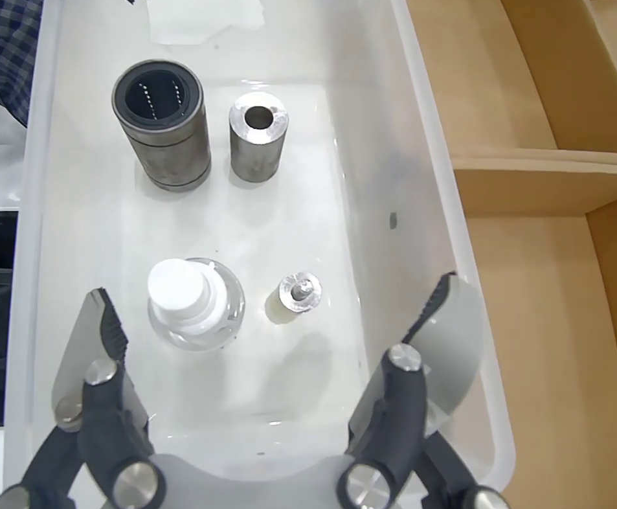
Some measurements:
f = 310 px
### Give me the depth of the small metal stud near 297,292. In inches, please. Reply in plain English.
The distance from the camera to the small metal stud near 297,292 is 7.1 inches.

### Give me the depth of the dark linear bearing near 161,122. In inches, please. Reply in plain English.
The distance from the camera to the dark linear bearing near 161,122 is 6.4 inches.

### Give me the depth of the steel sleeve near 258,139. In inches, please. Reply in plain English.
The distance from the camera to the steel sleeve near 258,139 is 7.5 inches.

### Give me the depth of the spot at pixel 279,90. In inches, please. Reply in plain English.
The distance from the camera to the spot at pixel 279,90 is 10.5 inches.

